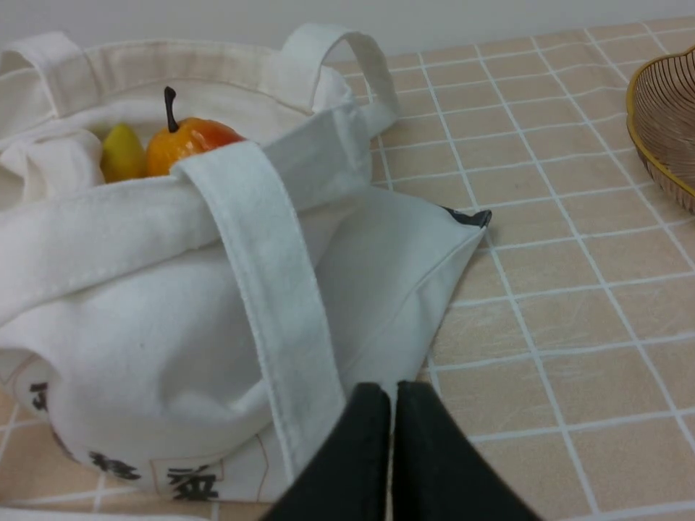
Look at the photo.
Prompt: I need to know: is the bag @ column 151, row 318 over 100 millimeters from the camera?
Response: Yes.

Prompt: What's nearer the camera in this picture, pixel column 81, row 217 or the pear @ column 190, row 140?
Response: Pixel column 81, row 217.

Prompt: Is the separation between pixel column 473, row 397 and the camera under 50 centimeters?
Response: Yes.

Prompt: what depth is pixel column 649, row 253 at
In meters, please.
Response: 0.325 meters.

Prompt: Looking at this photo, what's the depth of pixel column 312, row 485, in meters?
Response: 0.081 meters.

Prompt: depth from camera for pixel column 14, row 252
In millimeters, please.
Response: 191 millimeters.

